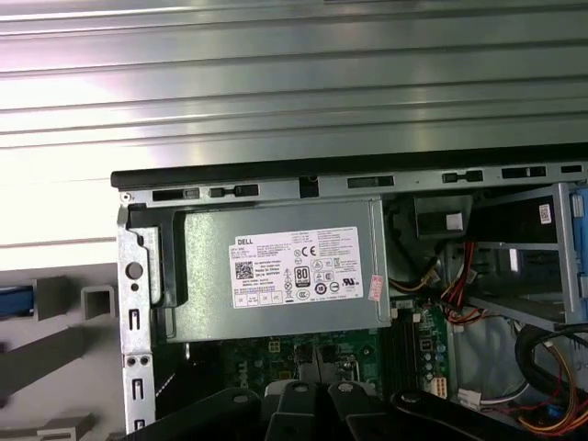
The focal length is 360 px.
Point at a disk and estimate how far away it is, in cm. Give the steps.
Location: (14, 301)
Opposite edges: (17, 287), (17, 316)
Apparent span = 316 - 287 = 29 px
Physical span ≈ 2.5 cm
Distance from the camera = focal length · physical span / apparent span = 360 · 2.5 / 29 = 31.0 cm
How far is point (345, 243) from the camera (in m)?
0.216
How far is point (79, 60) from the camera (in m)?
0.376
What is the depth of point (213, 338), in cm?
21.2
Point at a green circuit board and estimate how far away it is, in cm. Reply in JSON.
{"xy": [260, 362], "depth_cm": 34.4}
